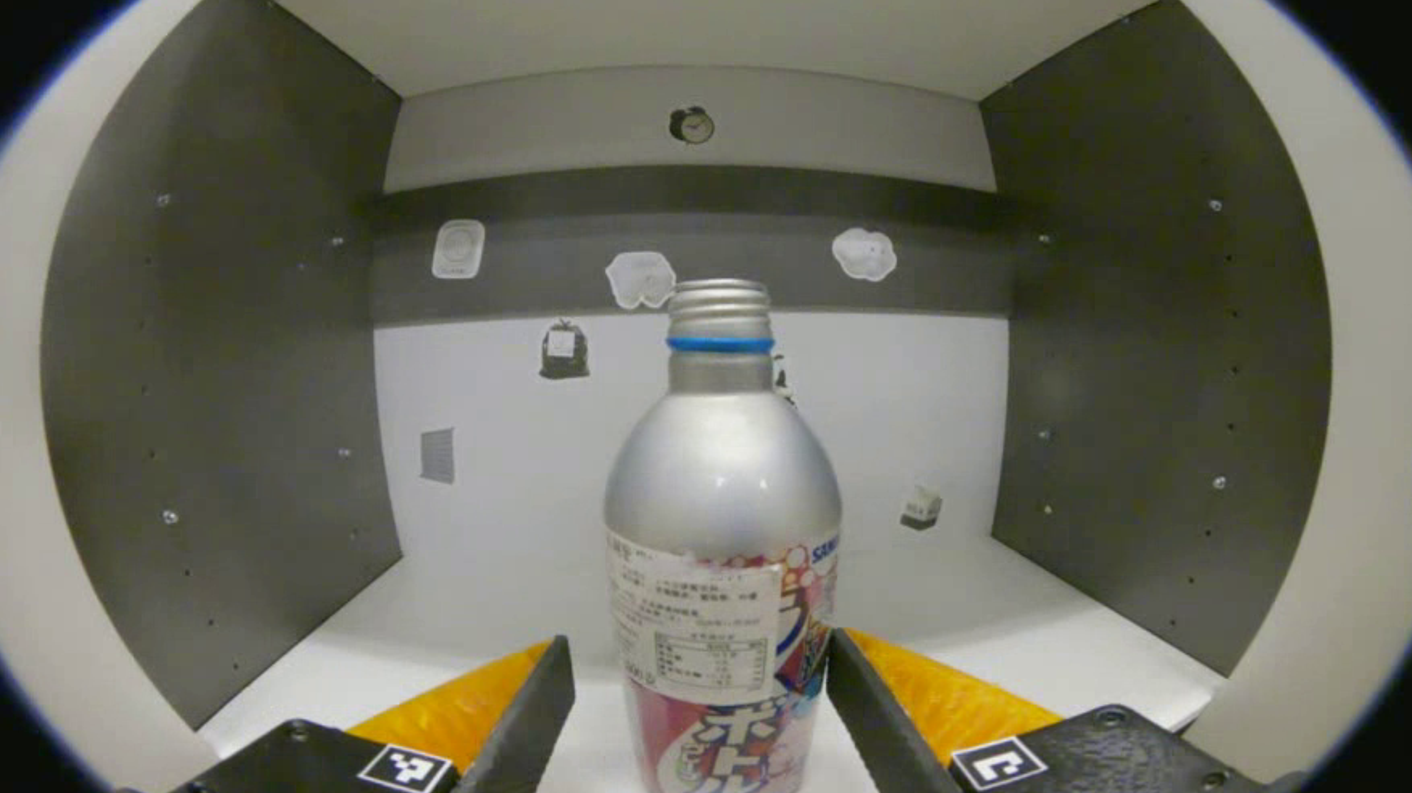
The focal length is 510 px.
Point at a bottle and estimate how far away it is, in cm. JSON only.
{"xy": [726, 507], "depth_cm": 10.7}
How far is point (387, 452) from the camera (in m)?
0.33
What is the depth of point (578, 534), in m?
0.35
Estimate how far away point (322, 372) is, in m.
0.26
